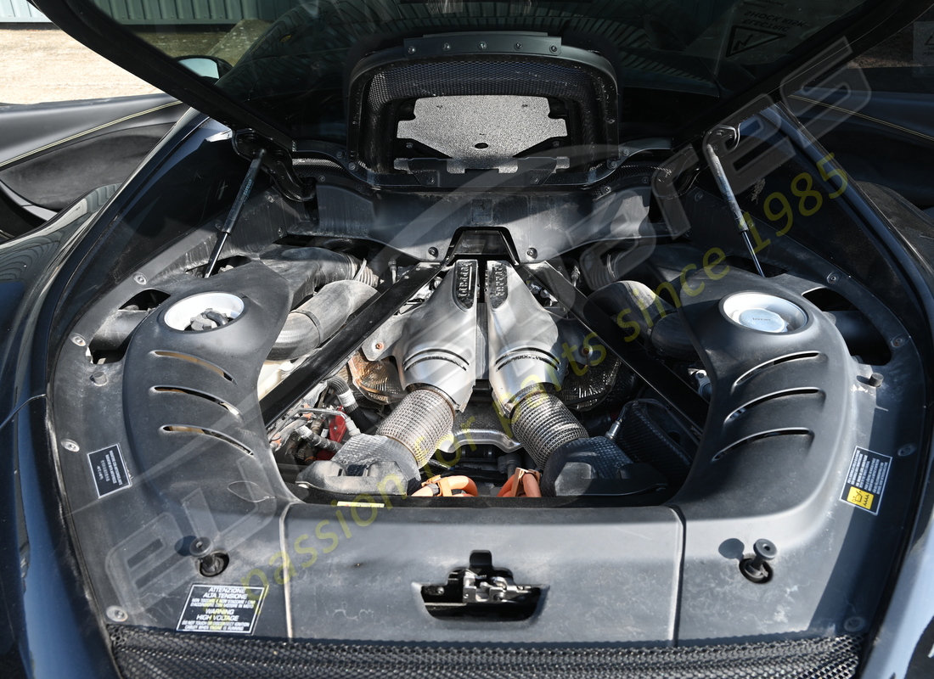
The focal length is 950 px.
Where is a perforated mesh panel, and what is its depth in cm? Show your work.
Location: (478, 83)
Edges: (353, 100), (615, 89)
Apparent span = √((615 - 353)² + (100 - 89)²) = 262 px
Actual span ≈ 40.4 cm
Depth = focal length · actual span / apparent span = 950 · 40.4 / 262 = 146.5 cm
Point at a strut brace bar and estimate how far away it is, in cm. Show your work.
Location: (344, 343)
Edges: (263, 416), (439, 264)
Apparent span = √((439 - 263)² + (416 - 264)²) = 233 px
Actual span ≈ 36.7 cm
Depth = focal length · actual span / apparent span = 950 · 36.7 / 233 = 149.6 cm
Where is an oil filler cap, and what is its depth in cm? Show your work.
Location: (763, 312)
Edges: (720, 305), (807, 320)
Apparent span = √((807 - 720)² + (320 - 305)²) = 88 px
Actual span ≈ 13.0 cm
Depth = focal length · actual span / apparent span = 950 · 13.0 / 88 = 140.3 cm
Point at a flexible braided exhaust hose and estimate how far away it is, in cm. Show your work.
Location: (419, 423)
Edges: (399, 442), (447, 399)
Apparent span = √((447 - 399)² + (442 - 399)²) = 64 px
Actual span ≈ 9.9 cm
Depth = focal length · actual span / apparent span = 950 · 9.9 / 64 = 147.0 cm
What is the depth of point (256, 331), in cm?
141.4
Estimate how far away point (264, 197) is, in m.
1.72
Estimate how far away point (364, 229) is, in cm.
171.9
